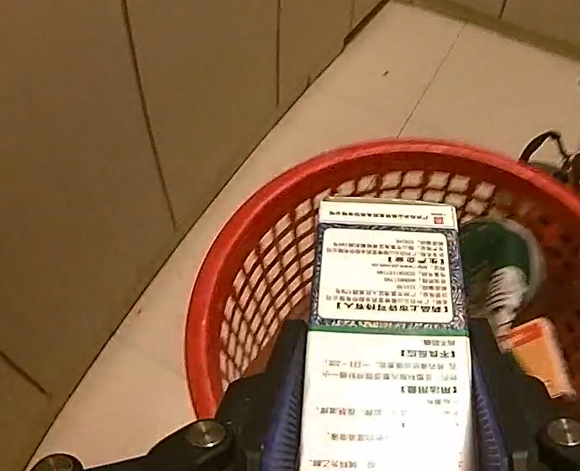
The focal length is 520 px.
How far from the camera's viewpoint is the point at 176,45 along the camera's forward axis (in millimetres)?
723

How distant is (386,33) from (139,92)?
3.328 ft

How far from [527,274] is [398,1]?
161.5 cm

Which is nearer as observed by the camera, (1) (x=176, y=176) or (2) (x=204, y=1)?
(2) (x=204, y=1)

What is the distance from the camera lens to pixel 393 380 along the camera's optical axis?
10.1cm

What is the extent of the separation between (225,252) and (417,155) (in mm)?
111

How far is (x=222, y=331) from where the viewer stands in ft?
0.713

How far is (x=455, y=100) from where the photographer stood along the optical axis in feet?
4.250

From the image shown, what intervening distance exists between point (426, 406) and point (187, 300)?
0.881 m

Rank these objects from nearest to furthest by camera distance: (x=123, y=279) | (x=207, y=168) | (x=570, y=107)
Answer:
(x=123, y=279)
(x=207, y=168)
(x=570, y=107)

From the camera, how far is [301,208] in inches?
10.13

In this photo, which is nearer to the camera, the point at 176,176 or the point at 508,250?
the point at 508,250

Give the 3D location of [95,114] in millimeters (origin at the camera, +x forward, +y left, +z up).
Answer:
(636, 261, 152)

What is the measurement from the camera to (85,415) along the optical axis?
808mm

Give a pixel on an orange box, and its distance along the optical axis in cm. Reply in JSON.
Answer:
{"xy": [542, 352], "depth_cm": 24.0}

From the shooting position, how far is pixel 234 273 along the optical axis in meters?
0.226

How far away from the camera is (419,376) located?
10.1 cm

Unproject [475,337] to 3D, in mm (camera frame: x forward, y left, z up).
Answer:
(104, -39, -22)

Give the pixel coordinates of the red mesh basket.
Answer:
[223,280]
